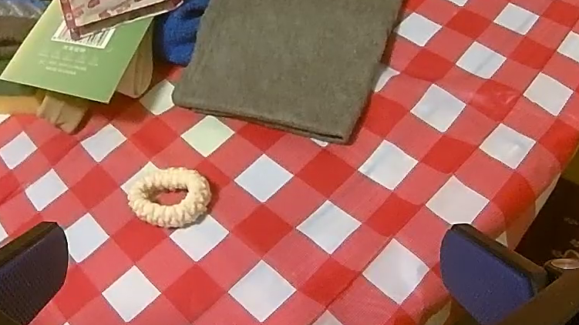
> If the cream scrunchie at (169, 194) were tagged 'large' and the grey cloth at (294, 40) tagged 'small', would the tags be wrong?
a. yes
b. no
a
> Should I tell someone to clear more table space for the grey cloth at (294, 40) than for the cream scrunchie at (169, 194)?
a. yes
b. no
a
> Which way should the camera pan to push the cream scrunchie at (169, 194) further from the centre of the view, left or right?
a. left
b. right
b
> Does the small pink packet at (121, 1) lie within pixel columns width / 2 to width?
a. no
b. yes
a
